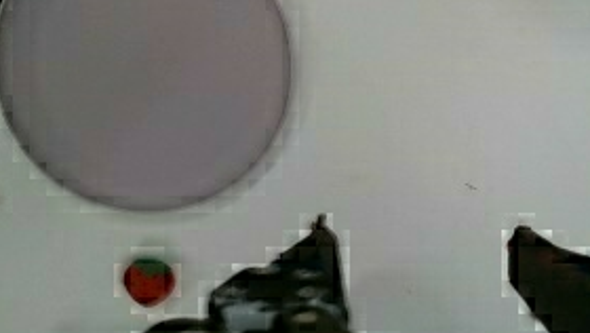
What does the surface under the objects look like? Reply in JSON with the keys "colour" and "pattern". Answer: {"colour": "light grey", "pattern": "plain"}
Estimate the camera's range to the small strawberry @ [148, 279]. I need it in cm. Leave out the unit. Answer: 48.8
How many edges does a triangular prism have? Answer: Nine edges
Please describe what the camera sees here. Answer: A small red object with a green top, resembling a strawberry or tomato, sits on a pale, plain surface. Near it is a round, flat, greyish-purple item that looks like a plate, partly cut off by the edge of the view. Two dark gripper fingers reach in from the bottom and the right.
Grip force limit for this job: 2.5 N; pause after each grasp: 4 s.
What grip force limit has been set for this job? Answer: The grip force limit is set to 2.5 N.
